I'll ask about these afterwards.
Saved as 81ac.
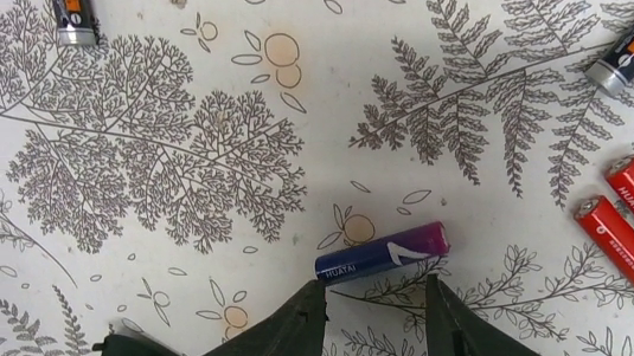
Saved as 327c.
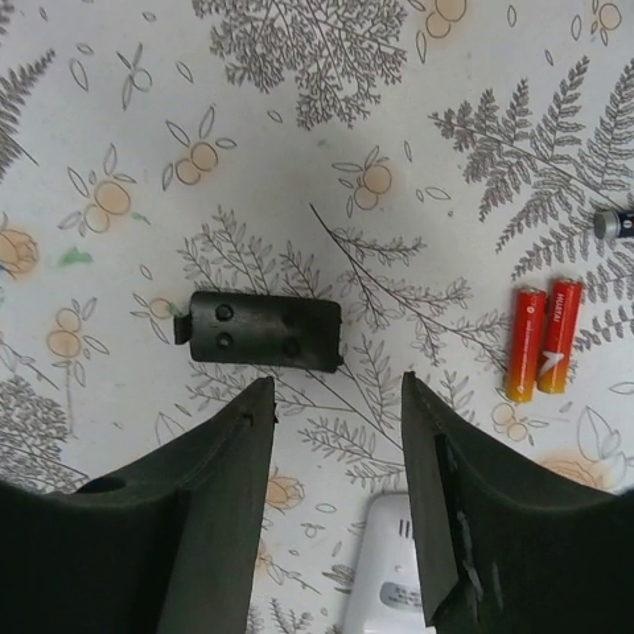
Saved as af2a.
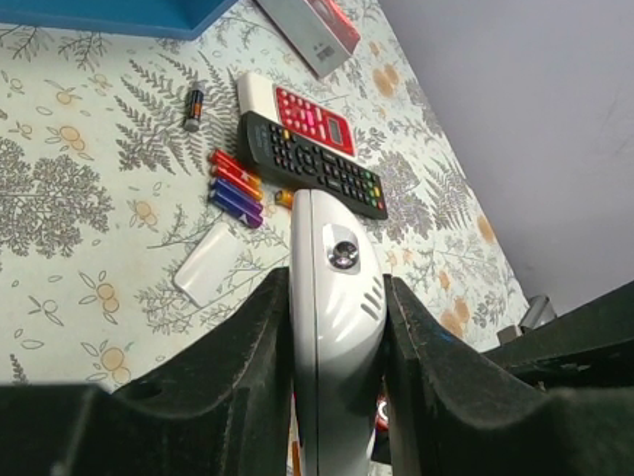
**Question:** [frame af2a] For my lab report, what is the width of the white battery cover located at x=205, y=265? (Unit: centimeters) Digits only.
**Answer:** 2.8

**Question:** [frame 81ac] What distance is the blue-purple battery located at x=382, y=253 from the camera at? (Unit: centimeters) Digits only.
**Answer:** 14.4

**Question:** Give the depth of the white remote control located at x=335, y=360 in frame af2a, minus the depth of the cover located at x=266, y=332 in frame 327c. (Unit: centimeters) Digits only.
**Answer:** -8.2

